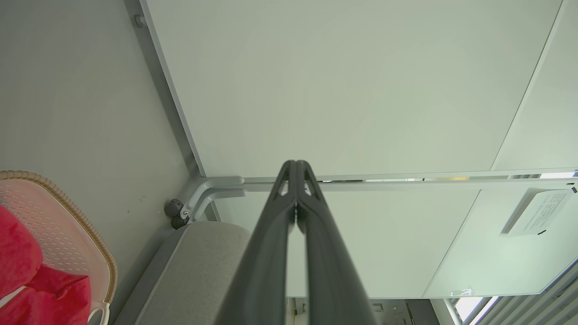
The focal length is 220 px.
what is distance between the seat at [203, 262] and the basket at [68, 225]
I need it in mm. A rough figure will do.
339 mm.
Depth reading at the seat at [203, 262]? I need it in mm. A rough figure will do.
599 mm.
Calculate the distance from the spot at pixel [115, 271] to the spot at pixel [527, 38]. I need it in mm. A rough figure will do.
1138 mm.
What's the depth to the basket at [68, 225]? I need it in mm. A rough figure will do.
340 mm.
How far from the camera would you say the spot at pixel [426, 16] is? I need it in mm. A rough figure will do.
564 mm.
